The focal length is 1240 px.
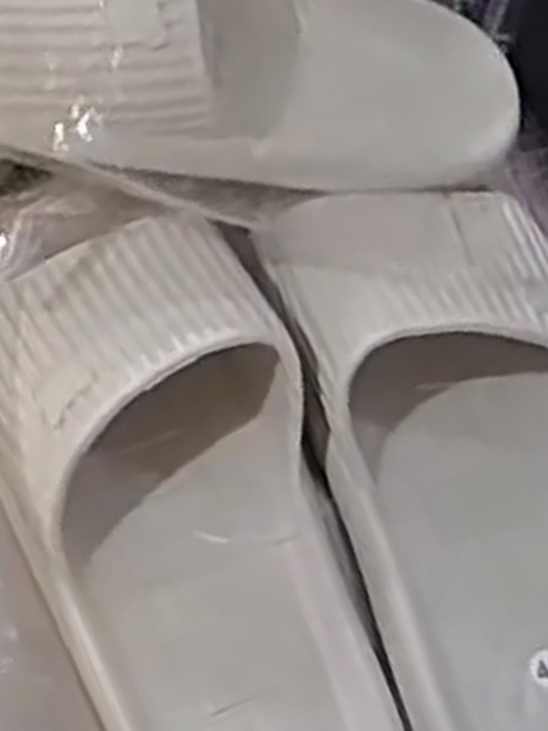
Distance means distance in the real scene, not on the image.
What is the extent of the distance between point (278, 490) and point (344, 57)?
16.6 centimetres

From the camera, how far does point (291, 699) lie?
40.5 centimetres

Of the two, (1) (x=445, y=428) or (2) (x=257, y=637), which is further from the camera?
(1) (x=445, y=428)

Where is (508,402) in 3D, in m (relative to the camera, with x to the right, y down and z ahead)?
(0.083, 0.013, 0.456)

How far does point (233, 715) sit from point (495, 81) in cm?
26.0

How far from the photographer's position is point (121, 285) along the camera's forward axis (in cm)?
42.7

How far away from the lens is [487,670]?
42.0 centimetres

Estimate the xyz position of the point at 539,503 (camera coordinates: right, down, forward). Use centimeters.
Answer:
(9.1, 4.8, 44.4)

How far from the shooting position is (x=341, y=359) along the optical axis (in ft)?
1.355

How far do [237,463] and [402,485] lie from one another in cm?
6.2

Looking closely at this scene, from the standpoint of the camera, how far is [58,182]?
0.429 meters

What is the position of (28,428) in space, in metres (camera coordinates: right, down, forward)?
(-0.081, 0.021, 0.405)

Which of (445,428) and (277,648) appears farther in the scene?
(445,428)

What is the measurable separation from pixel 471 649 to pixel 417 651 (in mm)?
25

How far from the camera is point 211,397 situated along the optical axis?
0.448 meters

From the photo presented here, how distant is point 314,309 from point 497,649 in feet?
0.424

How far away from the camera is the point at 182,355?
393 mm

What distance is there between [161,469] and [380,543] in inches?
3.11

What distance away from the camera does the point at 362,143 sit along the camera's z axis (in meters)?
0.467

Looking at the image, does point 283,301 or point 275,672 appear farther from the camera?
point 283,301

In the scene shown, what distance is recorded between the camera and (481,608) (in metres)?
0.428
